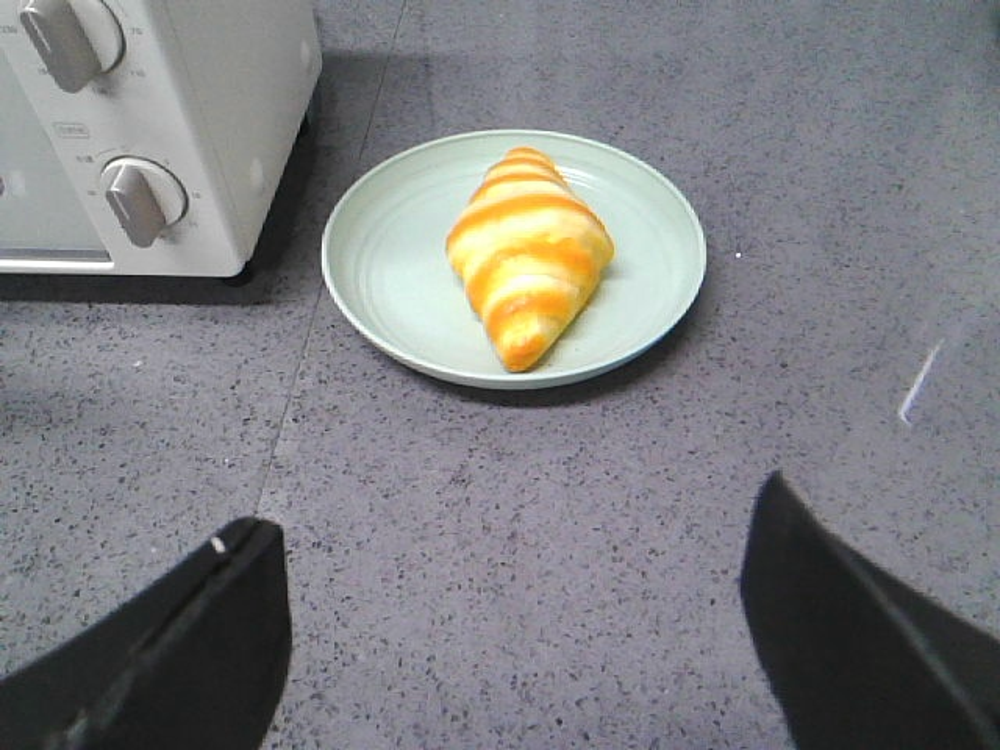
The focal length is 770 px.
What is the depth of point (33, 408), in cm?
36.1
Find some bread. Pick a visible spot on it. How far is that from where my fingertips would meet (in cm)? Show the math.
Where the fingertips would meet: at (515, 568), depth ≈ 11.7 cm
Bread: at (528, 249), depth ≈ 36.6 cm
Ahead = object depth - fingertip depth = 36.6 - 11.7 = 24.9 cm
Right of the fingertips ≈ 1.3 cm
Down from the fingertips ≈ -8.3 cm
Distance = sqrt(ahead^2 + right^2 + down^2) = sqrt(24.9^2 + 1.3^2 + (-8.3)^2) = 26.3 cm
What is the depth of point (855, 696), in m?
0.083
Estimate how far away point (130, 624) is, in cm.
8.3
